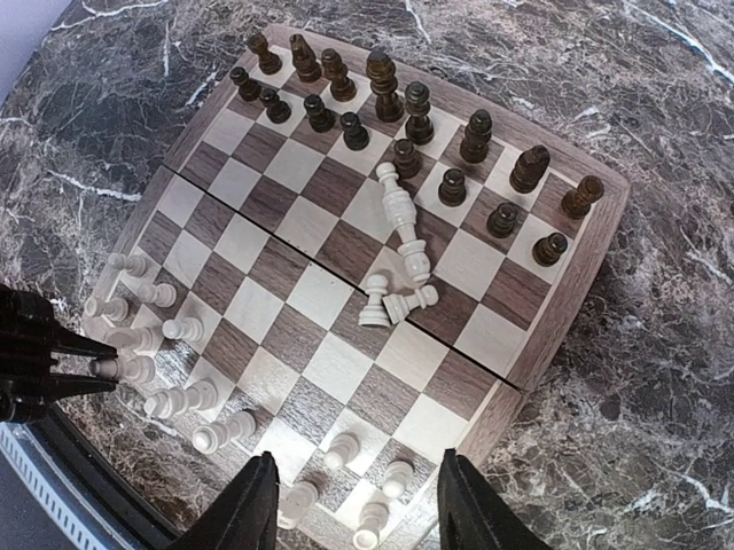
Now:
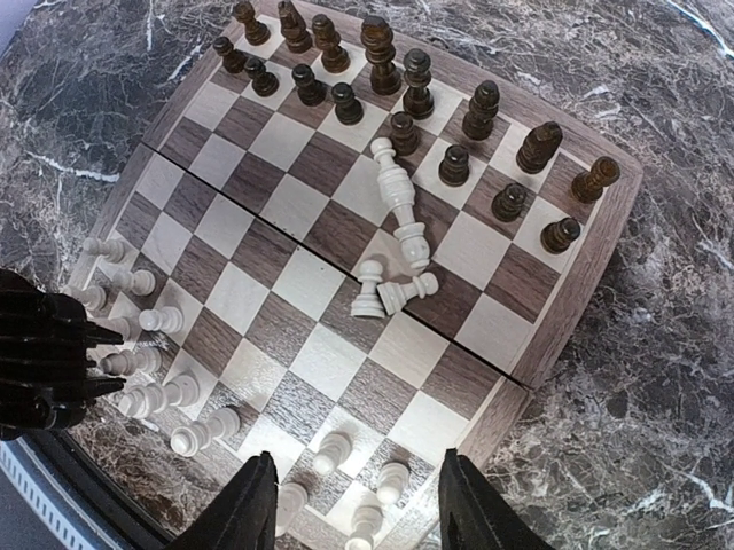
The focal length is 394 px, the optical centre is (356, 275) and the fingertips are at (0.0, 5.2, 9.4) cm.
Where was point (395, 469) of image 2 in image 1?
[399, 467]
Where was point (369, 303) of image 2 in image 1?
[375, 313]
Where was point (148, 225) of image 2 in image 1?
[169, 241]
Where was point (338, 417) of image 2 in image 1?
[347, 419]
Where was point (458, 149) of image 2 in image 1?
[454, 173]
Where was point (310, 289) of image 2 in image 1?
[321, 301]
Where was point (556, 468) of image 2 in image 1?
[553, 468]
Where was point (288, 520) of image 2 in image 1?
[299, 517]
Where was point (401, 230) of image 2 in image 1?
[404, 247]
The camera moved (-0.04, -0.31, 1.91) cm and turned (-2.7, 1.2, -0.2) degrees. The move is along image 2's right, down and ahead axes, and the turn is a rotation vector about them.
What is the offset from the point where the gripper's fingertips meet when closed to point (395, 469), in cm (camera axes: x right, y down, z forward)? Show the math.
Match in image 1: (399, 467)
Lens distortion: large, but it mostly cancels out here
With the camera's turn undone = (399, 467) rotated by (2.7, -1.2, 0.2) degrees = (389, 444)
Parallax in y = 444 − 469 = -25 px
Pixels from centre = 444 − 275 = 169 px
Depth = (focal length × move down − pixels from centre × move ahead) ÷ parallax = (394 × (-0.31) − 169 × 1.91) ÷ (-25) = (-122.14 − 322.79) ÷ (-25) = -444.93 ÷ (-25) = 17.8 cm
Right of the camera ≈ 1.9 cm
Down from the camera ≈ 9.6 cm
Offset = (right, down, depth) − fingertips = (1.9, 9.6, 17.8) − (0.0, 5.2, 9.4) = (1.9, 4.4, 8.4) cm
Between the fingers? no
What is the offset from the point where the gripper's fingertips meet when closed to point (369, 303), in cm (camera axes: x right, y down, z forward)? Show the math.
Match in image 1: (375, 313)
Lens distortion: small
With the camera's turn undone = (375, 313) rotated by (2.7, -1.2, 0.2) degrees = (367, 294)
Parallax in y = 294 − 303 = -9 px, too small to triangulate
Depth ≈ 18.2 cm
Right of the camera = (x − centre x) × depth ÷ focal length = (369 − 356) × 18.2 ÷ 394 = 0.6 cm
Down from the camera = (y − centre y) × depth ÷ focal length = (303 − 275) × 18.2 ÷ 394 = 1.3 cm
Offset = (right, down, depth) − fingertips = (0.6, 1.3, 18.2) − (0.0, 5.2, 9.4) = (0.6, -3.9, 8.8) cm
Between the fingers? no
